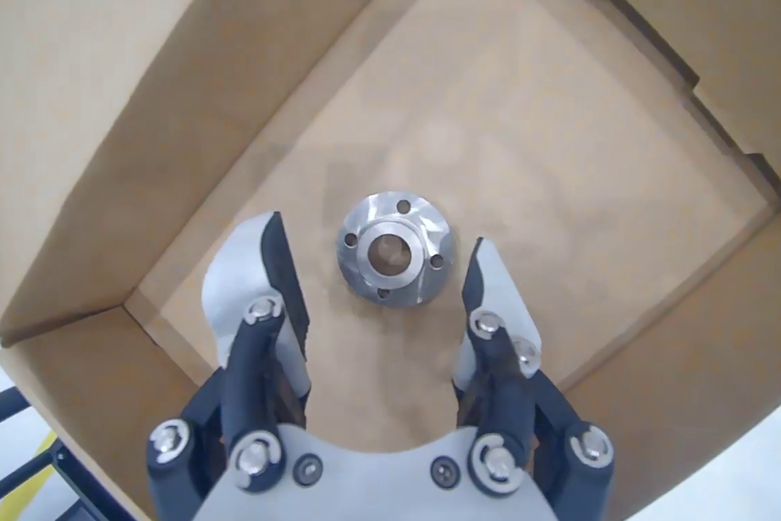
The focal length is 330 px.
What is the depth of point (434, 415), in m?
0.167
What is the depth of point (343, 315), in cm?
16.6
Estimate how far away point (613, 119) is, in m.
0.134
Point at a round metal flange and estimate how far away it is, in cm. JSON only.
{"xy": [396, 256], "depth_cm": 15.2}
